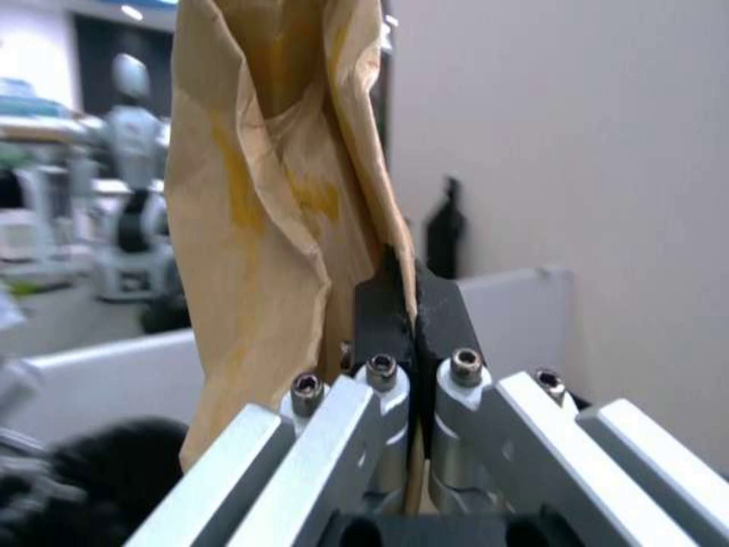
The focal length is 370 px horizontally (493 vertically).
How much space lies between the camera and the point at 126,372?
0.619 metres

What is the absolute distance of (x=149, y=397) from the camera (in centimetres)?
63.9

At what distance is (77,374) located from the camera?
58.5cm

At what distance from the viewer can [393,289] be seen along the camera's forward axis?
0.125m

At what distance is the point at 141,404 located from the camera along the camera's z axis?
2.087ft

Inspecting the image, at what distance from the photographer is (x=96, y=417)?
1.987 ft

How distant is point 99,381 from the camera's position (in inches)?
23.73
